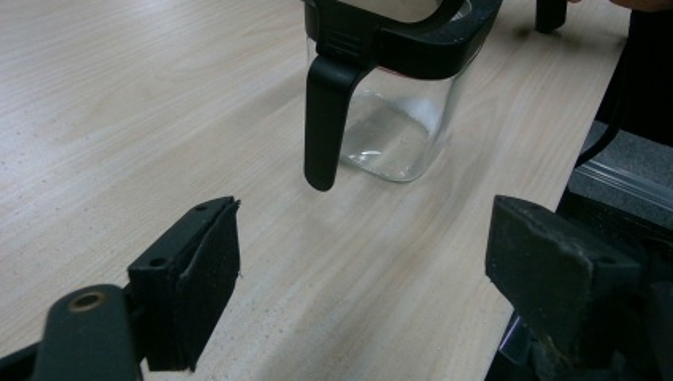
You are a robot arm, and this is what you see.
**depth of pixel 515,115
(in mm) Digits only.**
239

**Looking at this photo, what's the depth of pixel 232,173? (in mm) Digits only.**
190

**For this image, determine the depth of pixel 589,53. (in mm) Digits only.**
306

**Looking at this photo, what's the depth of pixel 62,191? (in mm) Digits only.**
175

